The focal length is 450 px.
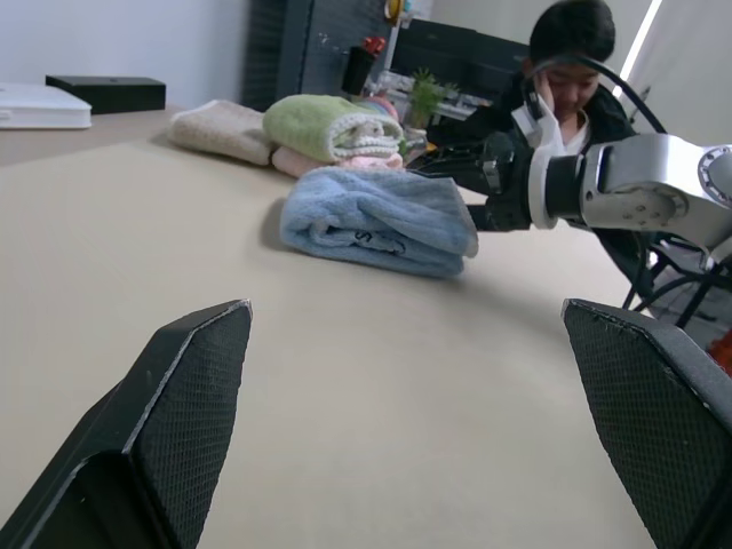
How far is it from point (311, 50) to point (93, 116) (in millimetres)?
613

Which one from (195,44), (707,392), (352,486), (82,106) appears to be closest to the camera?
(707,392)

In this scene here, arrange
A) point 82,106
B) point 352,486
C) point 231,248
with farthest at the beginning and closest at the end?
point 82,106 > point 231,248 > point 352,486

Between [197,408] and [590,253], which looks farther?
[590,253]

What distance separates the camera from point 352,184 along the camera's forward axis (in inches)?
15.17

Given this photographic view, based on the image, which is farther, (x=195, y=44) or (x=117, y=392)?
(x=195, y=44)

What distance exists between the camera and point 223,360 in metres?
0.085

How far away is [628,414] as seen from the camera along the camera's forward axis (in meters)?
0.076

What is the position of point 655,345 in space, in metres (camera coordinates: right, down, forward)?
(0.046, 0.011, 0.070)

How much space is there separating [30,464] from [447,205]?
30.1 centimetres

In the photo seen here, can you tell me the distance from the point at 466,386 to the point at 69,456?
0.221 meters

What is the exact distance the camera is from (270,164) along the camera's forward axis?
1.844 feet

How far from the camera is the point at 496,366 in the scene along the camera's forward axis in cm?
27.7

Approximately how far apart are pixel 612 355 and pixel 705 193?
0.270 m

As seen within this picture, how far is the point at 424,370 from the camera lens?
10.01 inches

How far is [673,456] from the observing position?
6.5 centimetres

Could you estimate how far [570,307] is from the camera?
0.099 meters

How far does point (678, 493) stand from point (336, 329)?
21.2 centimetres

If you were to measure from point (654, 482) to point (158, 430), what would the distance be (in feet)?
0.245

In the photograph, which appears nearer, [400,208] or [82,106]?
[400,208]

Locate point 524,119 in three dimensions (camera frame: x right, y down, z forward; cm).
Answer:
(13.2, -12.9, 36.8)

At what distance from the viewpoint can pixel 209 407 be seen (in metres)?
0.077

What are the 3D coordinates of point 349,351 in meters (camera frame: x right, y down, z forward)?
(-0.008, 0.042, 0.250)
